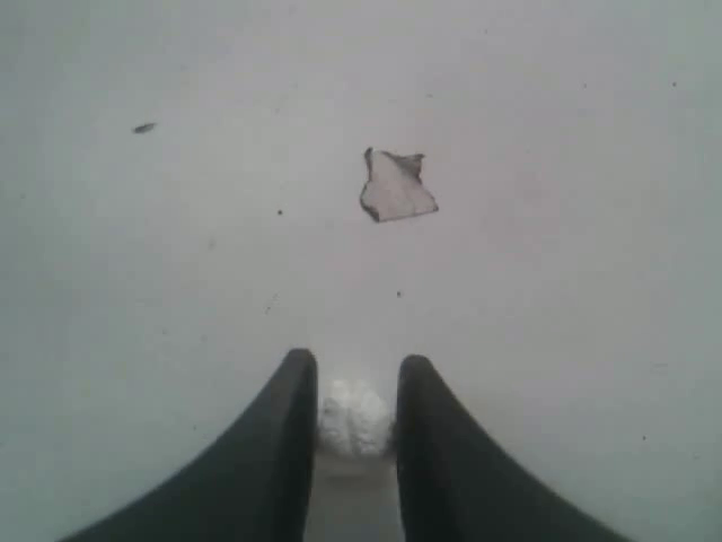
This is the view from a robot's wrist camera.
* **proximity winner the spot at (660, 44) vs the spot at (561, 374):** spot at (561, 374)
* **the small white crumpled wad at (355, 417) camera depth (cm):** 13.3
* **distance between the small white crumpled wad at (355, 417) and the spot at (612, 478) (cm):** 6.5
